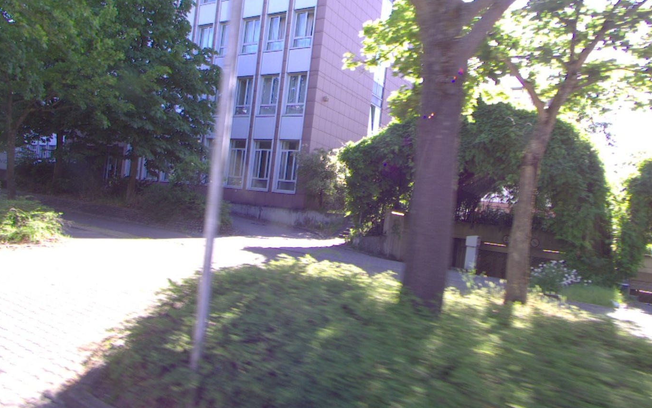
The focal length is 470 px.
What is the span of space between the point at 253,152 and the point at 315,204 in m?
4.77

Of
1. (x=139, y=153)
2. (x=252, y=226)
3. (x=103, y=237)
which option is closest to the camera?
(x=103, y=237)

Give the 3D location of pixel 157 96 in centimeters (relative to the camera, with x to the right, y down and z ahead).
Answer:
(-706, -434, 2021)

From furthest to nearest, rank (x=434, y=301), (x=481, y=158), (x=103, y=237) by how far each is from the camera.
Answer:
(x=481, y=158)
(x=103, y=237)
(x=434, y=301)

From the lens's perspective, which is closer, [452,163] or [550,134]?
[452,163]

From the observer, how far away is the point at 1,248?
893 centimetres

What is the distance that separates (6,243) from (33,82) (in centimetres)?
722

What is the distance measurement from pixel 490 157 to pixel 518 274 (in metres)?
8.92

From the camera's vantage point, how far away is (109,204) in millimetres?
20573

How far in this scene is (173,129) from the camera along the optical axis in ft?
63.4

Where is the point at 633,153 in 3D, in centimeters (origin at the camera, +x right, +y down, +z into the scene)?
(1050, -166, 1597)

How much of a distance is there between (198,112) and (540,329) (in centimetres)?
1874

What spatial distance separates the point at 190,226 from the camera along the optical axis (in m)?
17.0

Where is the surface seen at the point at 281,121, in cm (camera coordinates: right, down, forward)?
(-240, -430, 2584)

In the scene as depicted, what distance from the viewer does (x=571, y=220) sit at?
14502mm

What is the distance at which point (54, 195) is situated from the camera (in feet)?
76.6

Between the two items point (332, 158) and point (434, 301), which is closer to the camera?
point (434, 301)

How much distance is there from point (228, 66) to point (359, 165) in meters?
15.1

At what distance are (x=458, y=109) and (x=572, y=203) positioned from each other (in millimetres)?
12372

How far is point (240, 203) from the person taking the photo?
26.9 metres

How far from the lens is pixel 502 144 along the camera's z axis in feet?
50.2

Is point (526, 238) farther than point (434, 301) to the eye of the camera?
Yes

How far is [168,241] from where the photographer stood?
1359 cm
